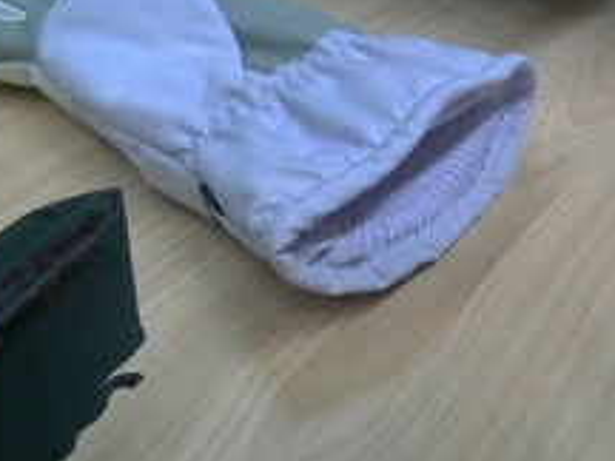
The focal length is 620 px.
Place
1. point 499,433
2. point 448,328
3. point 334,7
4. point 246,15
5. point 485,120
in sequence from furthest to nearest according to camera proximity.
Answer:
point 334,7 → point 246,15 → point 485,120 → point 448,328 → point 499,433

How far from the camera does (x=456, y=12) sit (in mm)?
292

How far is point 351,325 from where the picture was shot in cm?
15.5

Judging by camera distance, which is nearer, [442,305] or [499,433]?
[499,433]

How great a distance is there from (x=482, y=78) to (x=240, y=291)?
0.281 feet

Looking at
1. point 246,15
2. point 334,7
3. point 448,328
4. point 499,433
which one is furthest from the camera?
point 334,7

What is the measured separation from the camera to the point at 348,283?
151 mm

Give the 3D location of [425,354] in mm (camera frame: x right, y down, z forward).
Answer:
(29, 30, 148)

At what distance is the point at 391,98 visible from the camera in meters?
0.160

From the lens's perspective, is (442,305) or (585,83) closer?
(442,305)

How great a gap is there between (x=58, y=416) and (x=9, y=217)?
0.422 ft

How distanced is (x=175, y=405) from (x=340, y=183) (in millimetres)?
61

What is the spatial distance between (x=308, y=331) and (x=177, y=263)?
0.141 feet

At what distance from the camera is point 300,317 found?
6.22 inches

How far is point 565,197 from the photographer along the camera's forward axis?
18.9 centimetres

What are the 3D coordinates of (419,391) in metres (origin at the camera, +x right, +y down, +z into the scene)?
(0.026, 0.037, 0.141)

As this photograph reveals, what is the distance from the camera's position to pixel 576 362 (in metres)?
0.144

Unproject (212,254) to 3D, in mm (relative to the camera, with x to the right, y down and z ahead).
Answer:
(-26, 6, 175)

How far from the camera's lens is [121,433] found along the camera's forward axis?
13.7cm

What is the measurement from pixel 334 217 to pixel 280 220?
18 mm

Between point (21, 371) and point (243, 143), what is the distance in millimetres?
99

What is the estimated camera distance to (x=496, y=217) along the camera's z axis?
0.601 feet
